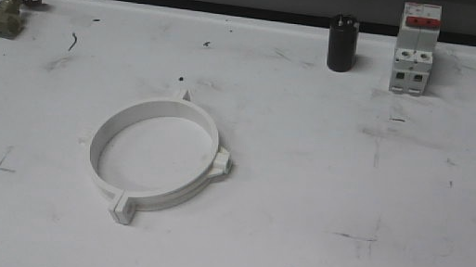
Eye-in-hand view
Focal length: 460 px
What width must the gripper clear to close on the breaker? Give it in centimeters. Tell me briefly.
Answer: Approximately 3.6 cm.
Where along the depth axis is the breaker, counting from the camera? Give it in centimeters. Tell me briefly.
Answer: About 43.0 cm.
